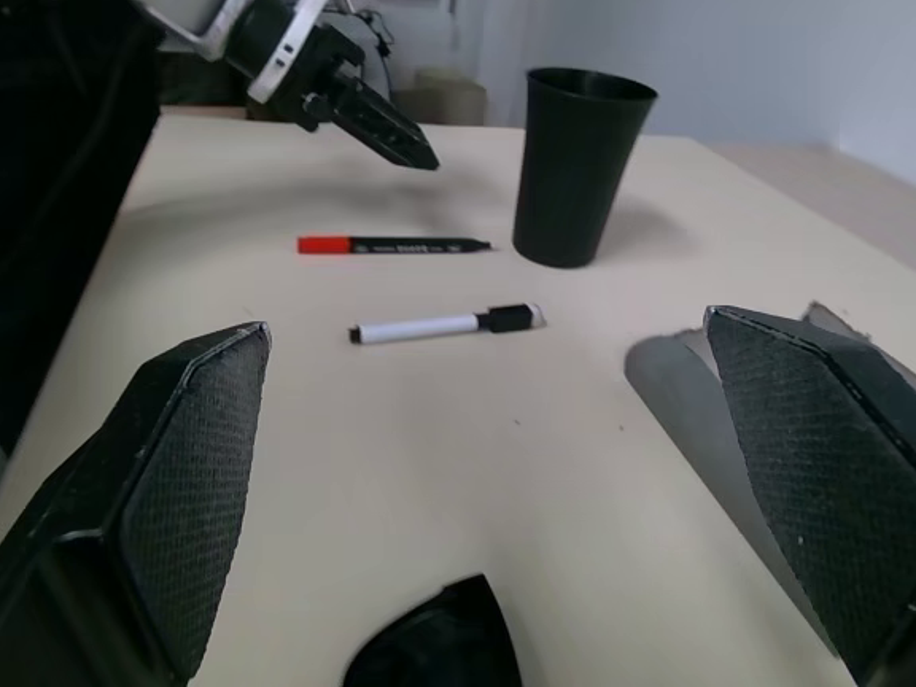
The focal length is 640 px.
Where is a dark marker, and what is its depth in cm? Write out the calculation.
Position in the image: (393, 244)
Edges: (298, 245), (490, 245)
Apparent size = 490 - 298 = 192 px
Physical size ≈ 13.0 cm
Depth = focal length · physical size / apparent size = 640 · 13.0 / 192 = 43.3 cm
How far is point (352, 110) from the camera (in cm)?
40.3
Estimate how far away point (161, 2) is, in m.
0.35
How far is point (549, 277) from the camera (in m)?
0.41
